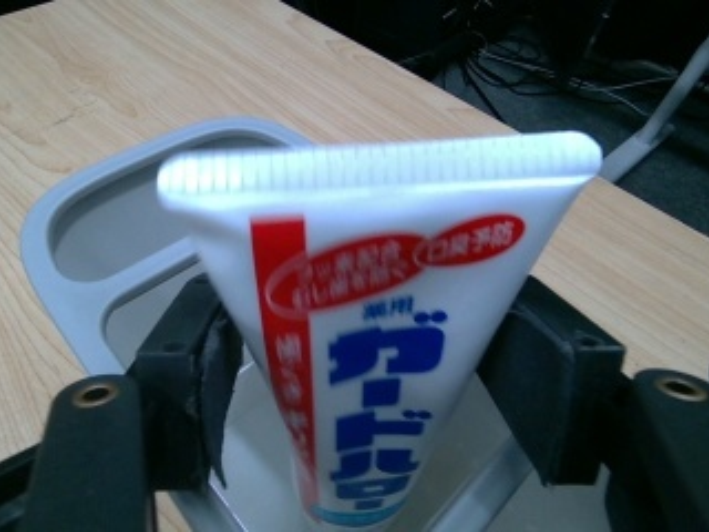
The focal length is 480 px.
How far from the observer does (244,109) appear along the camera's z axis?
324 mm

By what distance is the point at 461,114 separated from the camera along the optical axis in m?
0.35

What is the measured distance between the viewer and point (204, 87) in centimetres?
33.3

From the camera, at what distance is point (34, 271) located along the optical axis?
0.10 meters

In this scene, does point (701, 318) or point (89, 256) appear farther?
point (701, 318)

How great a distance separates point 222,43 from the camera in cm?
37.2

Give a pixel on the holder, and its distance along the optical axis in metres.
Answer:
[69, 267], 0.104 metres

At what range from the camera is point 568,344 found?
0.07 m

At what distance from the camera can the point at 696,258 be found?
288mm

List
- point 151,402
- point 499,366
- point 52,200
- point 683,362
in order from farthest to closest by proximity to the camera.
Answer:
point 683,362 > point 52,200 > point 499,366 > point 151,402

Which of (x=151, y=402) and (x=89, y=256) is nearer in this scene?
(x=151, y=402)

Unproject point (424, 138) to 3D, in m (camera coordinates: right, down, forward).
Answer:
(0.046, -0.086, 0.328)

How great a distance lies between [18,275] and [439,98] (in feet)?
0.96

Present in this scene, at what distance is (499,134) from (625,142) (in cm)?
139.4

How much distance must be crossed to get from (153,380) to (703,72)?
5.485 feet

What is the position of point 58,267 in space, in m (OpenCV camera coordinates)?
(-0.064, 0.000, 0.100)

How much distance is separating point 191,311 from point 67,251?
5.2 centimetres

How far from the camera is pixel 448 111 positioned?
349 millimetres
